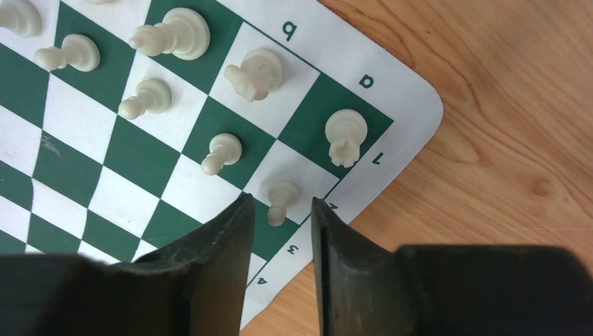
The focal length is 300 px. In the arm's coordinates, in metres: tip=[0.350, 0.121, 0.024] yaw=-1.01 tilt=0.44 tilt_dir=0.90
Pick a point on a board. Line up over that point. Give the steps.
Board: at (108, 192)
Where the gripper would land: (283, 197)
Error right in the picture: about -0.109 m
Error up in the picture: about -0.010 m
Picture right, in the arm's axes = (cos(yaw), sin(yaw)) = (cos(-1.01), sin(-1.01)) = (0.532, -0.847)
Picture up, in the arm's axes = (-sin(yaw), cos(yaw)) = (0.847, 0.532)
Move = error right * picture right + error up * picture up = -0.109 * (0.532, -0.847) + (-0.010) * (0.847, 0.532) = (-0.066, 0.087) m
Goal = tip + move = (0.350, 0.121) + (-0.066, 0.087) = (0.284, 0.208) m
Length of the move = sqrt((-0.066)^2 + 0.087^2) = 0.109 m
Lined up already (within 0.02 m)? 0.109 >= 0.02, so no
